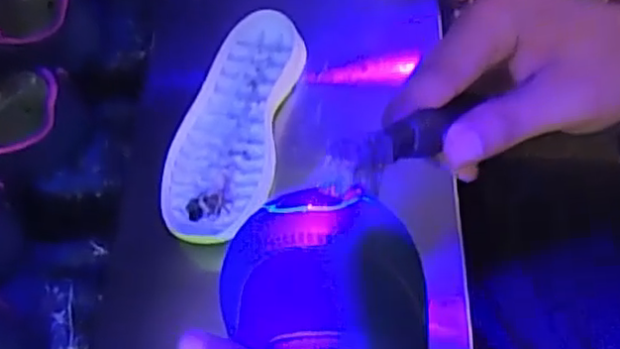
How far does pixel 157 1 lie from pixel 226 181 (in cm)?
26.8

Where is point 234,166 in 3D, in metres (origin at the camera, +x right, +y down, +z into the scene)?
(-0.056, -0.006, 0.491)

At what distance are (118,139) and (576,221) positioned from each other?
40.3 centimetres

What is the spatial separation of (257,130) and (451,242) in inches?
6.37

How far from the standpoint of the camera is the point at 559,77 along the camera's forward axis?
0.305 metres

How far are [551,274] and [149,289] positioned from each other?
30.6 centimetres

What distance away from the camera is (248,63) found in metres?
0.540

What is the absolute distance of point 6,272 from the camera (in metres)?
0.495

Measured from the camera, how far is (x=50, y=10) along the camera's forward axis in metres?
0.579

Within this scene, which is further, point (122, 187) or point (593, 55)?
point (122, 187)

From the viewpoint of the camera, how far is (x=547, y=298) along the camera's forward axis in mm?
523

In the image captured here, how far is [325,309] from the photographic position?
0.242 meters

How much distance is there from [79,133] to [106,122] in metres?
0.026

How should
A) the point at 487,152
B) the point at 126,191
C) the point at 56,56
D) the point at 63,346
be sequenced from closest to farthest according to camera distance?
the point at 487,152 → the point at 63,346 → the point at 126,191 → the point at 56,56

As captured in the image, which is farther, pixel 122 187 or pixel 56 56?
pixel 56 56

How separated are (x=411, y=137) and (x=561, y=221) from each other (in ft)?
1.208

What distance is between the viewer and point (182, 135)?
510 millimetres

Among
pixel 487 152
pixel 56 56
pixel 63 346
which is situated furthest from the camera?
pixel 56 56

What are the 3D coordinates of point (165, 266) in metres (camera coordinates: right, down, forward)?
(-0.108, 0.069, 0.500)

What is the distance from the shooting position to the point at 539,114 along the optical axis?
300mm

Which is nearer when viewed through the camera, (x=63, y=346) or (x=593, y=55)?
(x=593, y=55)

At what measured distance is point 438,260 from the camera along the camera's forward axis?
1.471 feet

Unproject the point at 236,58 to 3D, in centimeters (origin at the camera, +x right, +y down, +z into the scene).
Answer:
(-6.0, -9.4, 54.5)
